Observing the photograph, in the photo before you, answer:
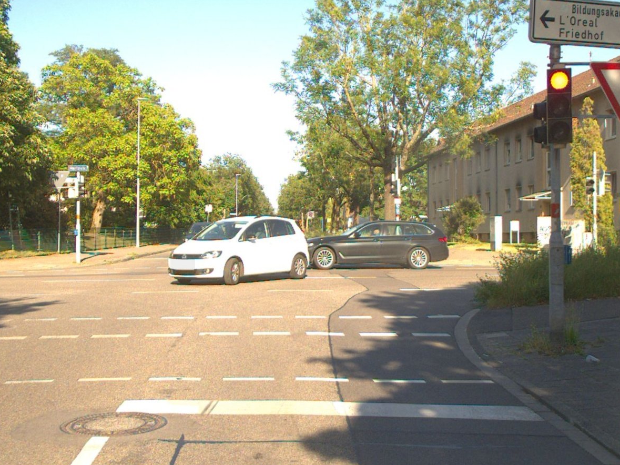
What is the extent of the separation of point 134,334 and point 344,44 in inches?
1028

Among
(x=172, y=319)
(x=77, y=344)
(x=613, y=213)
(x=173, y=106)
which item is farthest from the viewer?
(x=173, y=106)

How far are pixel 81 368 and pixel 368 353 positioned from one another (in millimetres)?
3145

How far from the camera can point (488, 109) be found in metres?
41.6

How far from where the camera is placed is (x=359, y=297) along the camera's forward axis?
16297mm

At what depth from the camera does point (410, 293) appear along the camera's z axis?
17.3 m

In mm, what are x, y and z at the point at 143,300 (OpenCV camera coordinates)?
(-3201, 1239, 16304)

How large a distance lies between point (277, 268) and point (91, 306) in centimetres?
698

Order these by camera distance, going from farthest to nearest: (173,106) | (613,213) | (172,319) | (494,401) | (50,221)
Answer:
1. (173,106)
2. (50,221)
3. (613,213)
4. (172,319)
5. (494,401)

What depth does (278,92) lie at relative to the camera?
38.7 m

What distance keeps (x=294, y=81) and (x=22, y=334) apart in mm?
28445

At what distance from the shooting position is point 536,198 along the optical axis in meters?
47.7

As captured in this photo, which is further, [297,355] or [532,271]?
[532,271]

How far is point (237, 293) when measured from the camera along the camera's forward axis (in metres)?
17.5

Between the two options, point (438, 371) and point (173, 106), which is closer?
point (438, 371)

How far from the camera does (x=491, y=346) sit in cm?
1033

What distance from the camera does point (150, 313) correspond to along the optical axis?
1394 centimetres

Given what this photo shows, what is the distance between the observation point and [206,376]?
26.9ft

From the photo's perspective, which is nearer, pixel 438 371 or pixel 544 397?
pixel 544 397

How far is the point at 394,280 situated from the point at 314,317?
8290mm

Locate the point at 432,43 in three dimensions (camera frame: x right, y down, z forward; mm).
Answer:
(4862, -7195, 33823)

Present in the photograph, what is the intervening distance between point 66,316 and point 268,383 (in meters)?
6.86

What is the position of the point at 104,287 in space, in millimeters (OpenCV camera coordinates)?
(-4782, 1225, 19810)
